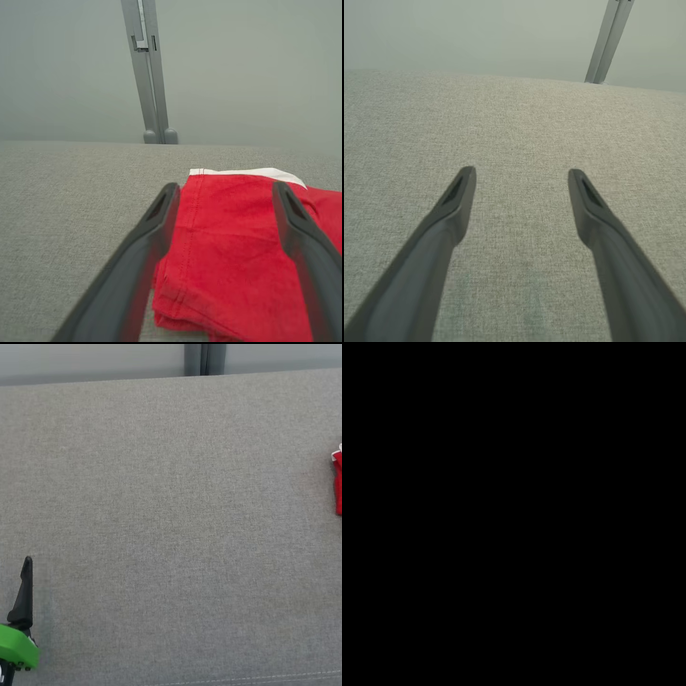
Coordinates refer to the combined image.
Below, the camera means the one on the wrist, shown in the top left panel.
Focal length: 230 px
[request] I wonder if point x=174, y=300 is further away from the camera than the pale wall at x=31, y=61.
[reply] no
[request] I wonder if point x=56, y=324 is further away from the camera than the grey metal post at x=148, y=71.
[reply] no
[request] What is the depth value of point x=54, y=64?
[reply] 66.3 centimetres
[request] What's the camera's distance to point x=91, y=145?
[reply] 45.4 centimetres
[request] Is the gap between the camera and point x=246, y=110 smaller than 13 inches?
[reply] no
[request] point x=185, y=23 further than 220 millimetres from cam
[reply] yes
